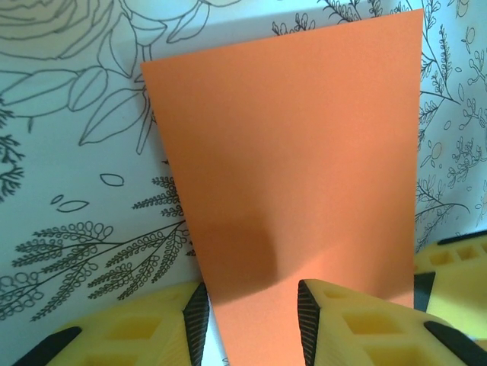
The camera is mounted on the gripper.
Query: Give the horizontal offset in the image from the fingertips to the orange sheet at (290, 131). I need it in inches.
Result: Right 0.4 inches
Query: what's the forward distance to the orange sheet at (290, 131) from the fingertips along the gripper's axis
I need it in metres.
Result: 0.018 metres
